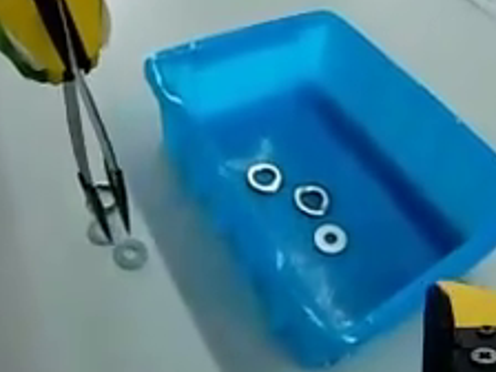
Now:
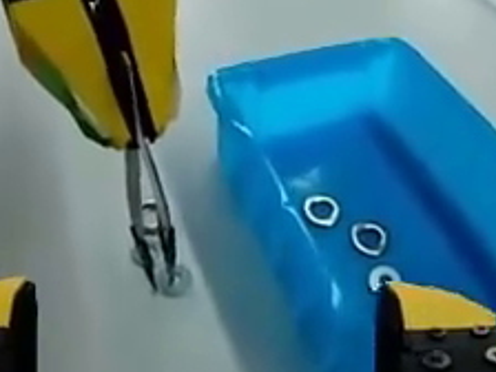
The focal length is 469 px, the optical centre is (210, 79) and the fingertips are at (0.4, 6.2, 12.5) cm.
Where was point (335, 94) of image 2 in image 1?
[270, 68]
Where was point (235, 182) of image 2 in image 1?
[180, 159]
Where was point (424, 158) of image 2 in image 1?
[361, 122]
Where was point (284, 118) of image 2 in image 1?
[222, 95]
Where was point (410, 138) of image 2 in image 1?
[347, 104]
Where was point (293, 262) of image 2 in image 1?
[240, 228]
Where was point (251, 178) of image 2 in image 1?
[195, 153]
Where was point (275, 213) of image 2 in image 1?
[220, 184]
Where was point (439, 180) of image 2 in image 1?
[377, 141]
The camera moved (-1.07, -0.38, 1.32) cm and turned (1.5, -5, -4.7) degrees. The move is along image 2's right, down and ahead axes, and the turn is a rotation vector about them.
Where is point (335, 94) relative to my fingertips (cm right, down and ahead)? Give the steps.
Same point in image 1: (270, 68)
Lens distortion: too large to triangulate
Depth by eye: about 25.8 cm
Right of the camera = (x - centre x) * depth / focal length = (335 - 210) * 25.8 / 469 = 6.9 cm
Down from the camera = (y - centre y) * depth / focal length = (94 - 79) * 25.8 / 469 = 0.8 cm
From the fingertips = (right, down, depth) - fingertips = (6.9, 0.8, 25.8) - (0.4, 6.2, 12.5) = (6.5, -5.4, 13.3) cm
Between the fingers? no
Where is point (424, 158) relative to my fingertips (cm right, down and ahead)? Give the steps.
Same point in image 1: (361, 122)
Lens distortion: too large to triangulate
Depth by eye: about 23.9 cm
Right of the camera: about 11.9 cm
Down from the camera: about 4.4 cm
From the fingertips = (right, down, depth) - fingertips = (11.9, 4.4, 23.9) - (0.4, 6.2, 12.5) = (11.5, -1.8, 11.4) cm
Between the fingers? no
